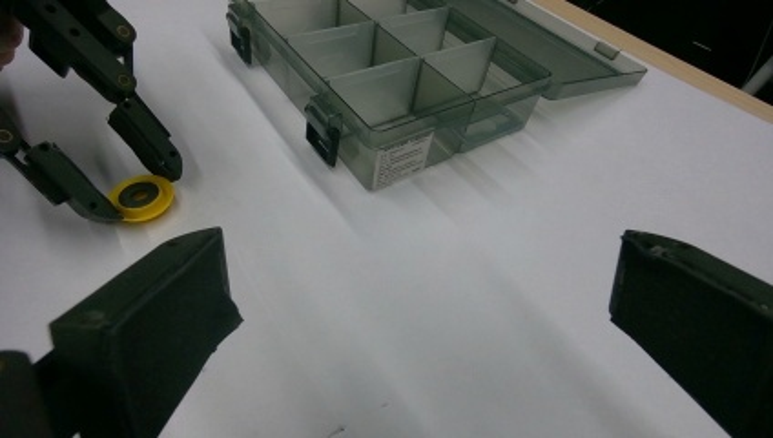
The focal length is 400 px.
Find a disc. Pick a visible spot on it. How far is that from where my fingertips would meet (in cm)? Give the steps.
Where the fingertips would meet: at (417, 241), depth ≈ 11.2 cm
Disc: at (144, 214), depth ≈ 18.1 cm
Forward = object depth - fingertip depth = 18.1 - 11.2 = 6.9 cm
Right of the fingertips ≈ -11.9 cm
Down from the fingertips ≈ -0.8 cm
Distance = sqrt(forward^2 + right^2 + down^2) = sqrt(6.9^2 + (-11.9)^2 + (-0.8)^2) = 13.8 cm
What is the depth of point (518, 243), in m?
0.202
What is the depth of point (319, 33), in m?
0.236
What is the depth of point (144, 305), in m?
0.060
